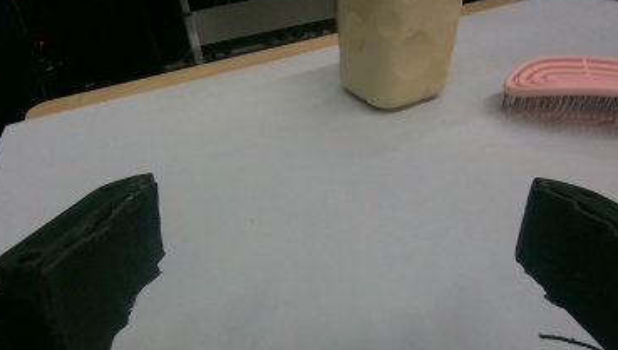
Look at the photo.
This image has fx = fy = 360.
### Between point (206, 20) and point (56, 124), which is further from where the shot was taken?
It's point (206, 20).

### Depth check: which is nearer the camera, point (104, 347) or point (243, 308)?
That's point (104, 347).

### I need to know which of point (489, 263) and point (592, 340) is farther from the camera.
That's point (489, 263).

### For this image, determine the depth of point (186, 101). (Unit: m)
Estimated at 0.374 metres.

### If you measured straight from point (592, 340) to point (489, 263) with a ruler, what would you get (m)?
0.052 metres or so.

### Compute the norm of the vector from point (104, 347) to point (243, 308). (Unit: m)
Estimated: 0.122 metres.

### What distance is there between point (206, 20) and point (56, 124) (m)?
About 1.408 metres apart.

